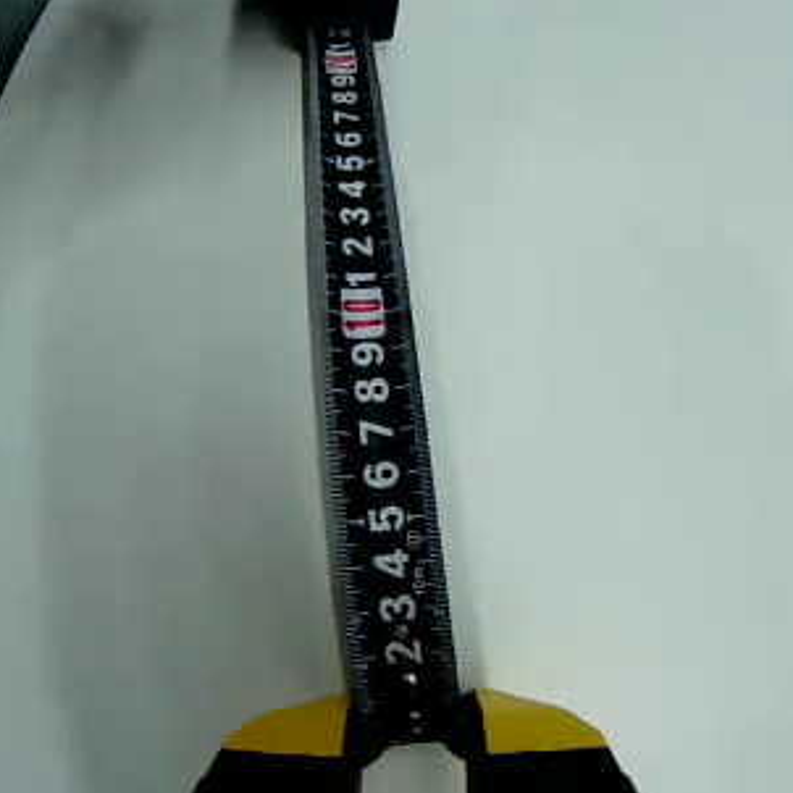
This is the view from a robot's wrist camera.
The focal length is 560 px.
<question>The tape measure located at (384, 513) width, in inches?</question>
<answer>0.9in.</answer>
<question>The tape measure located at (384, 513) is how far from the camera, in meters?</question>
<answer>0.119m.</answer>
